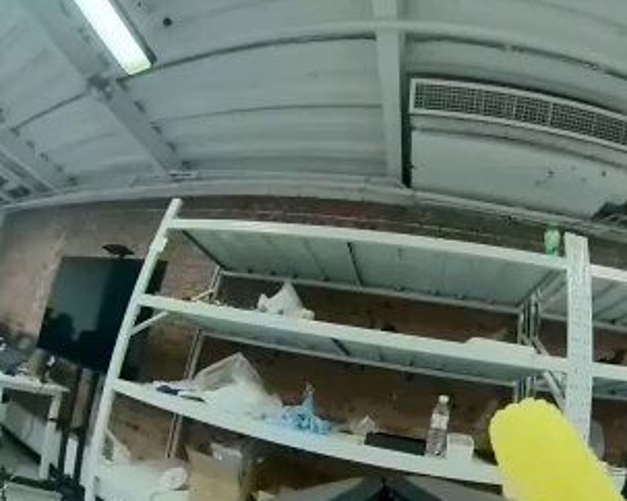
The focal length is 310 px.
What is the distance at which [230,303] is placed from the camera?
1954 mm

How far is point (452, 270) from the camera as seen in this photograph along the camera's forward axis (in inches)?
51.93

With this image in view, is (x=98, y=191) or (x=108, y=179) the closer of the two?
(x=98, y=191)

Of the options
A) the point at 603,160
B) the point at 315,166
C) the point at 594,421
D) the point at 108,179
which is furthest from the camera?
the point at 108,179

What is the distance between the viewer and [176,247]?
234.7 centimetres

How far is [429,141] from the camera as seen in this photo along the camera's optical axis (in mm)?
1533

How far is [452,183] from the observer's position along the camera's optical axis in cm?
172.3

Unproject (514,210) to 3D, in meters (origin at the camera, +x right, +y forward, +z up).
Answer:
(1.150, 1.611, 0.281)

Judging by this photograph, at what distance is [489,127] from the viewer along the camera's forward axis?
55.24 inches

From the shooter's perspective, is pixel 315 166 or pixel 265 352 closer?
pixel 265 352

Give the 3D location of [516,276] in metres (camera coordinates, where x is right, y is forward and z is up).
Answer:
(0.877, 1.181, -0.084)

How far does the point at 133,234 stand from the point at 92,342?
44.82 inches

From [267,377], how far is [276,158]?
1.624 m

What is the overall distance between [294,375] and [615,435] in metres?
1.830

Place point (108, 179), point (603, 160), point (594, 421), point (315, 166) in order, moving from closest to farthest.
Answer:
point (594, 421) < point (603, 160) < point (315, 166) < point (108, 179)

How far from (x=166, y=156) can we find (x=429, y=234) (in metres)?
2.185

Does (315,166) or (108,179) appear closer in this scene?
(315,166)

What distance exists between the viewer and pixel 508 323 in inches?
56.57

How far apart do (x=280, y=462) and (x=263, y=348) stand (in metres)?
0.651

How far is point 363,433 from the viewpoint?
112.8cm

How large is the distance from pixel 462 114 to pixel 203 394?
5.582 ft

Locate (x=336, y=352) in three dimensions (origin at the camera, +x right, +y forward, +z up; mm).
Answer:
(108, 1518, -517)

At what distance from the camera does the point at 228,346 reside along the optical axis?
181.8cm
